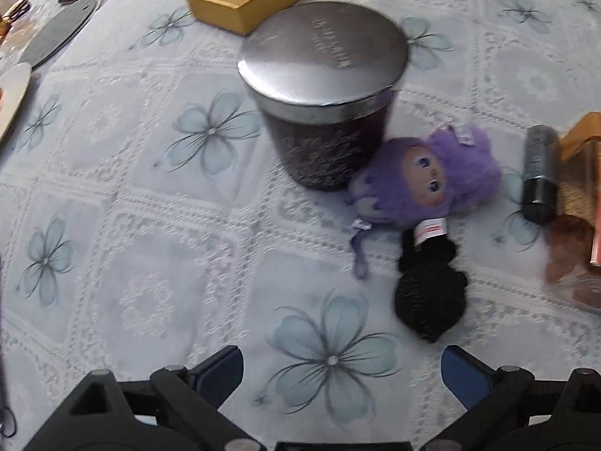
Seen from the camera, of the black plush doll @ x=429, y=301 and the dark candle jar the further one is the black plush doll.
In real life, the black plush doll @ x=429, y=301 is about 5.8 cm long.
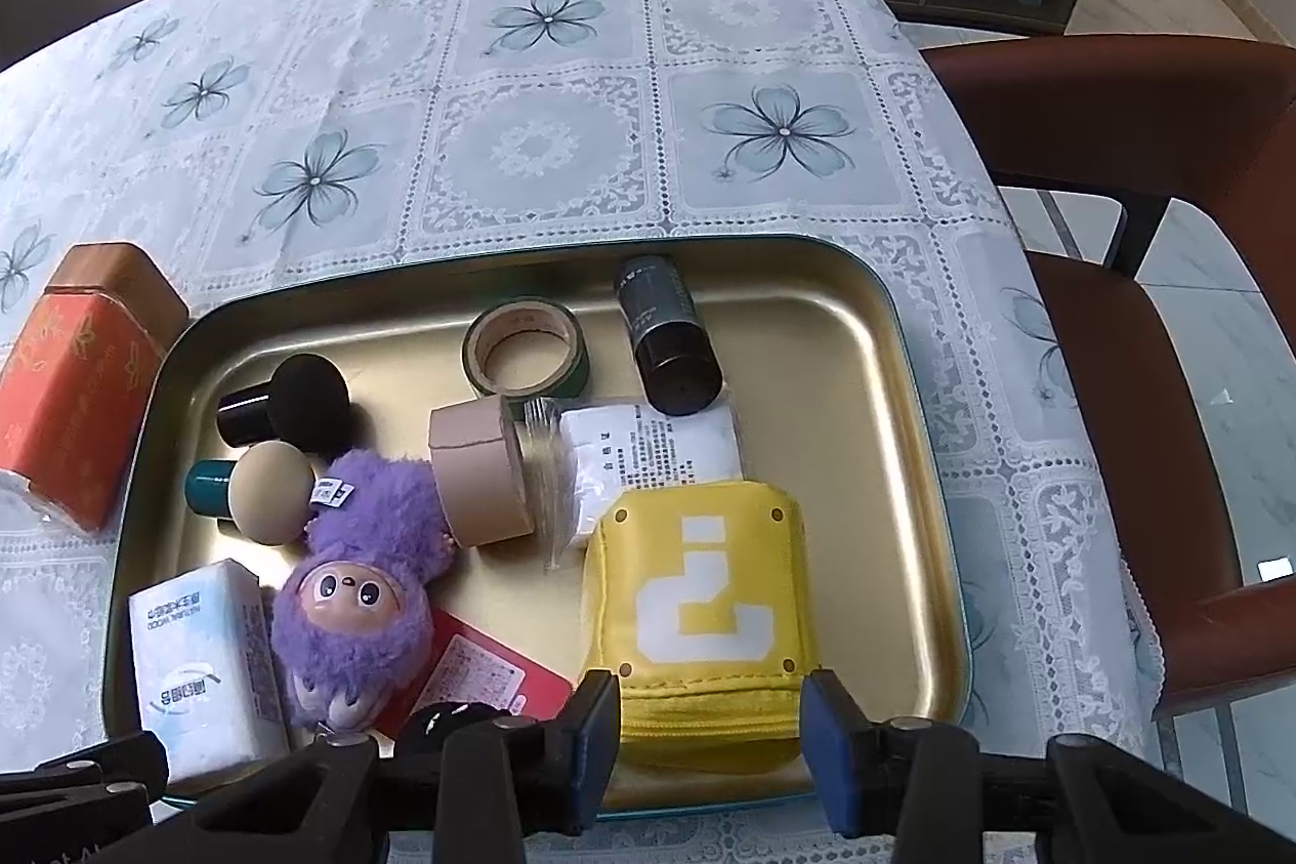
Seen from the camera, of the yellow pouch and the gold tray the further one is the gold tray.
